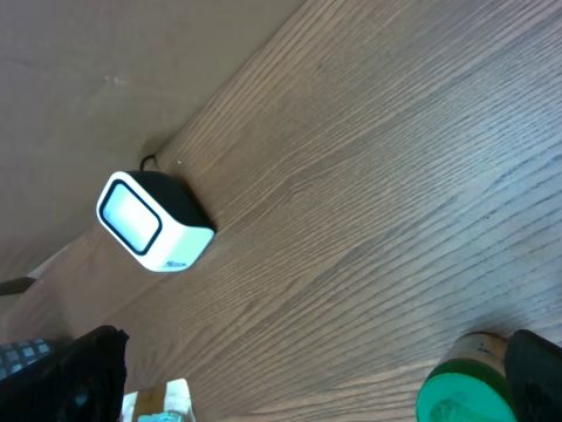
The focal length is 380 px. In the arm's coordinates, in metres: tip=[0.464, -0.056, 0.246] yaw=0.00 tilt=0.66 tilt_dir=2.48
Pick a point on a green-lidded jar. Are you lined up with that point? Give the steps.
Green-lidded jar: at (464, 396)
Going straight down, the gripper lands at: (488, 243)
Gap right in the image ≈ 0.000 m
Gap up in the image ≈ -0.091 m
Image right, in the arm's axes = (cos(yaw), sin(yaw)) = (cos(0.00), sin(0.00)) = (1.000, 0.000)
Image up, in the arm's axes = (-sin(yaw), cos(yaw)) = (0.000, 1.000)
Move = gap right · image right + gap up · image up = 0.000 · (1.000, 0.000) + (-0.091) · (0.000, 1.000) = (0.000, -0.091) m
Goal = tip + move = (0.464, -0.056) + (0.000, -0.091) = (0.464, -0.147) m
Distance to move = √(0.000² + (-0.091)²) = 0.091 m
Lined up (within 0.02 m)? 0.091 ≥ 0.02, so no
